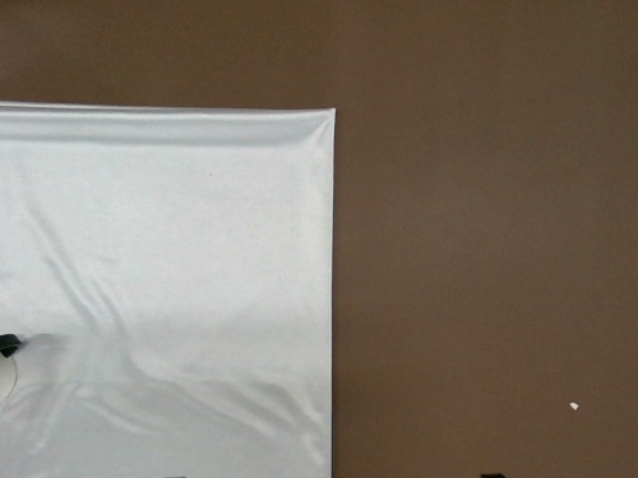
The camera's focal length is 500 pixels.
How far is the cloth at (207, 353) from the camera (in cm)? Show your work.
True size ≈ 39.1 cm
Endpoints: (19, 352), (329, 355)
Size in pixels = √((329 − 19)² + (355 − 352)²) = 310 px
Depth = focal length × true size ÷ size in pixels = 500 × 39.1 ÷ 310 = 63.1 cm
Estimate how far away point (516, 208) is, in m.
0.598
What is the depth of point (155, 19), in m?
0.585
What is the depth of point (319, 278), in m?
0.607
